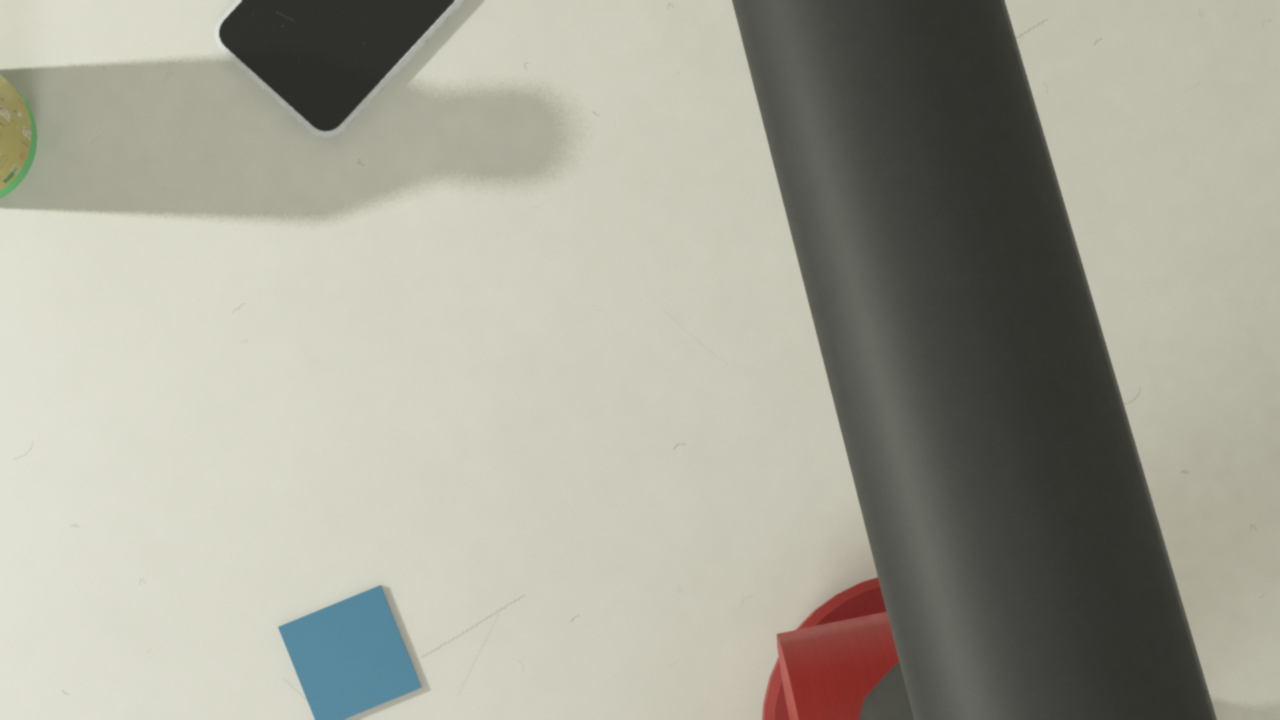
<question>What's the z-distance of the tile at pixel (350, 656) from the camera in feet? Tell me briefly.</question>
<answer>About 4.9 feet.</answer>
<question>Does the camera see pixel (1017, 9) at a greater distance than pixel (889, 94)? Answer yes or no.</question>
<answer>Yes</answer>
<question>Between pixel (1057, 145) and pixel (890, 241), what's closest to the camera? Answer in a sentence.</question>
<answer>The closer one is pixel (890, 241).</answer>
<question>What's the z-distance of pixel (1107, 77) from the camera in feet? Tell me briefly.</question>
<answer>4.9 feet.</answer>
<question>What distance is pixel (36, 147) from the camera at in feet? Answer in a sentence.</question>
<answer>It's roughly 4.9 feet from the lens.</answer>
